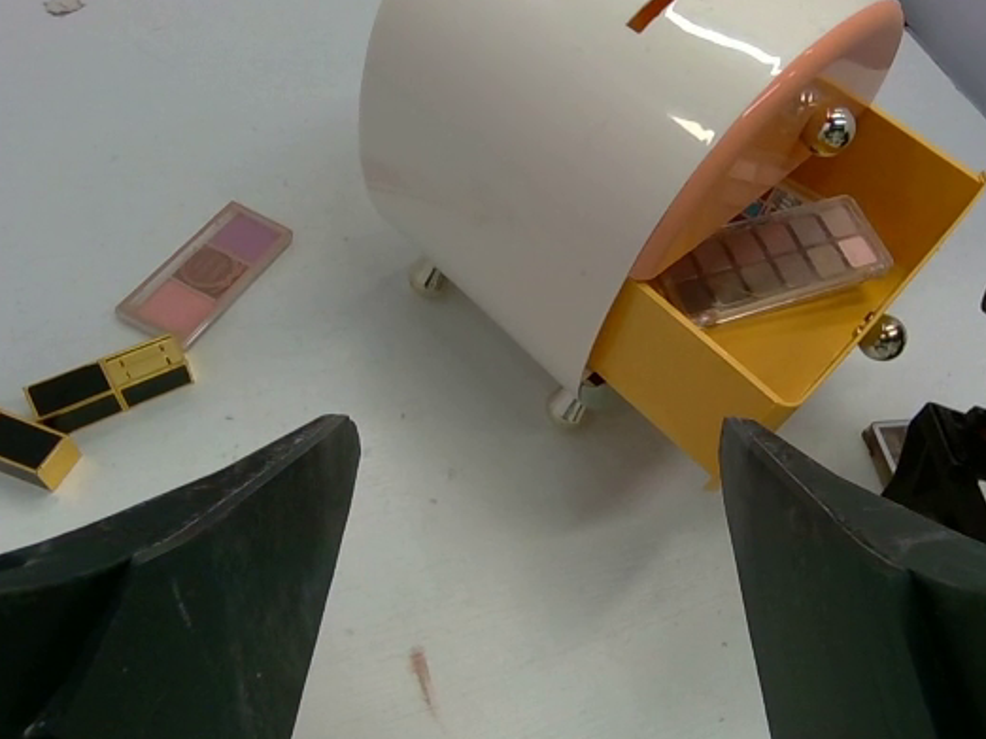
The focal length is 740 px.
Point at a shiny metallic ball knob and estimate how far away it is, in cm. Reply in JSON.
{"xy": [884, 343], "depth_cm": 35.5}
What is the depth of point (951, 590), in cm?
6.3
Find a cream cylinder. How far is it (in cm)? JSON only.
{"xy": [603, 63], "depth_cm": 28.5}
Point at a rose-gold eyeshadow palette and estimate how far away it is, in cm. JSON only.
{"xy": [218, 265], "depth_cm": 45.6}
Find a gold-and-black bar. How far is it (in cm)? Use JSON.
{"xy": [95, 390], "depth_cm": 37.9}
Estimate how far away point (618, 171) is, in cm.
28.4
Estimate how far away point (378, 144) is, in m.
0.361
